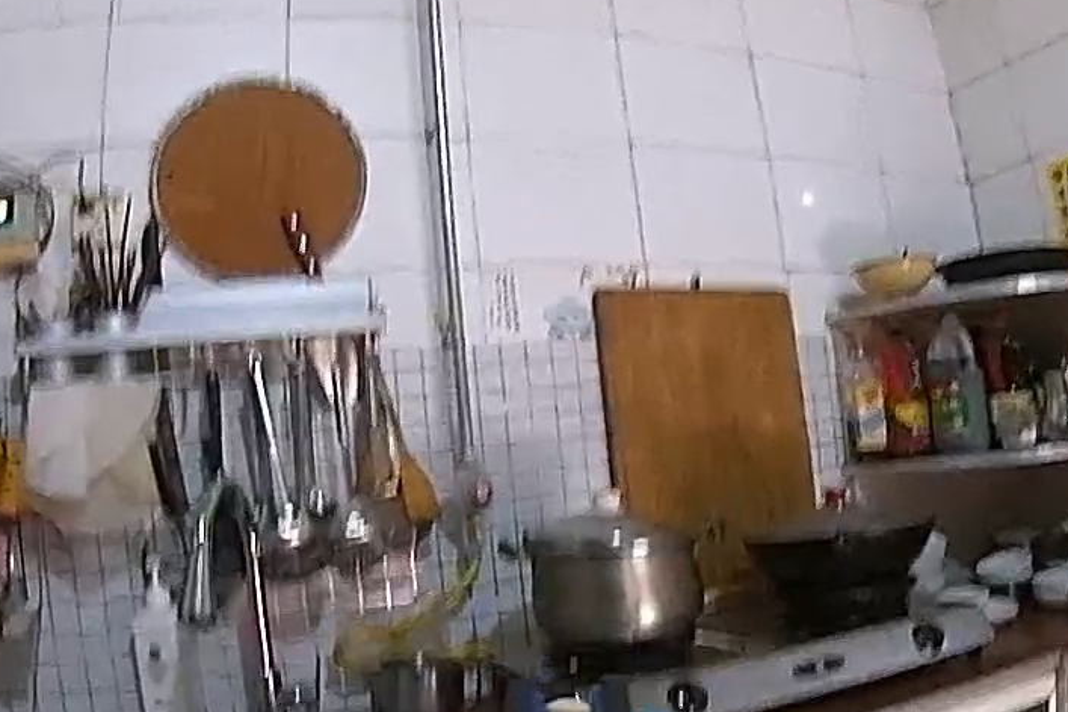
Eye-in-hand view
When the pot located at column 612, row 582 is moved to the stove located at column 805, row 677, does it go right or left in the photo? Answer: right
Is the pot located at column 612, row 582 more than 5.3 inches in width? Answer: yes
